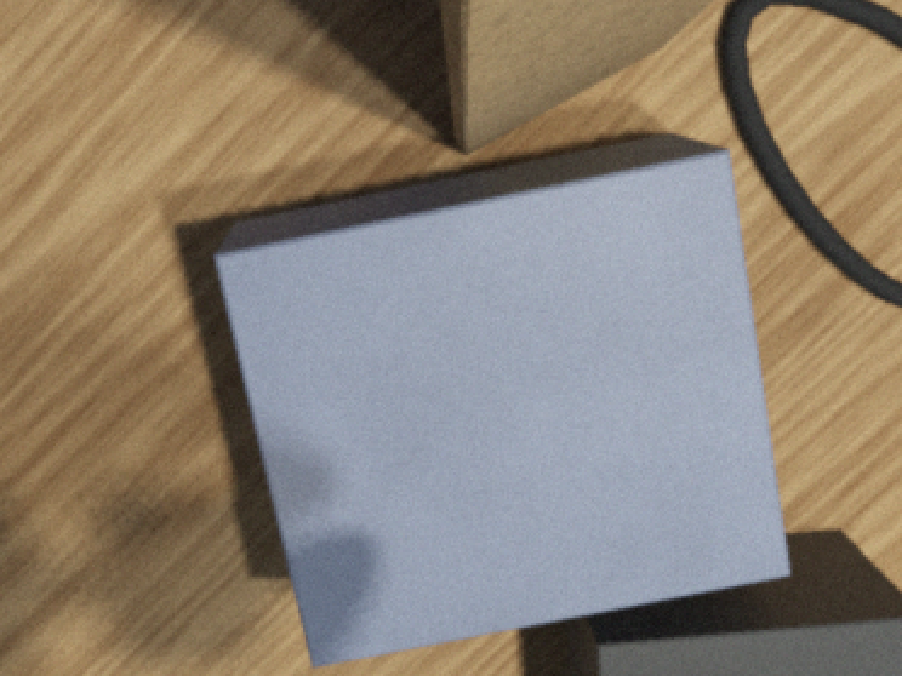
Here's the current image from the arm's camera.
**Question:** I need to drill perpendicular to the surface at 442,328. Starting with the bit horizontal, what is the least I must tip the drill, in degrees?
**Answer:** 90

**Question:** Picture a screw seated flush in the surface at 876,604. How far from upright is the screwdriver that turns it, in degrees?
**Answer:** 90

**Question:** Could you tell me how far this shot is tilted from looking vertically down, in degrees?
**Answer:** 15

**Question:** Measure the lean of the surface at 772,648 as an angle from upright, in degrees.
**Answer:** 90

